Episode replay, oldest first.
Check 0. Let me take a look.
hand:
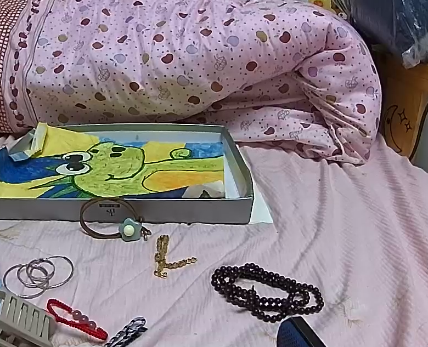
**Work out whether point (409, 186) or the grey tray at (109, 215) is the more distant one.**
point (409, 186)

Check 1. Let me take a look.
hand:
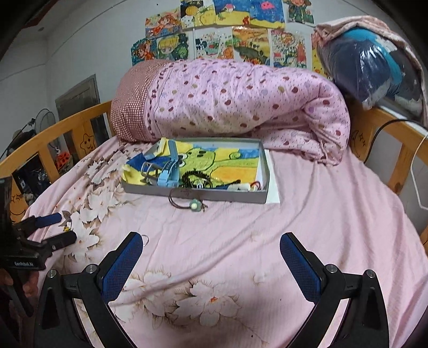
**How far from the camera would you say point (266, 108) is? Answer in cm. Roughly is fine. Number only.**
40

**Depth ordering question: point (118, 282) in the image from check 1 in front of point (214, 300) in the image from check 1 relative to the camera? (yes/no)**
Yes

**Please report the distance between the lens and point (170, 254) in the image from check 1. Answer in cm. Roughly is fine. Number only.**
24

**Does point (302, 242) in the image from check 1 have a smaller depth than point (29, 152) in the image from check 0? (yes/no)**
Yes

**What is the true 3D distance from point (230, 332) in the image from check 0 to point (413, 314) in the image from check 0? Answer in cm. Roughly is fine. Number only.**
18

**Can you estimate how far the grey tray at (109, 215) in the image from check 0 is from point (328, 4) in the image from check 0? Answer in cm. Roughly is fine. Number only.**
134

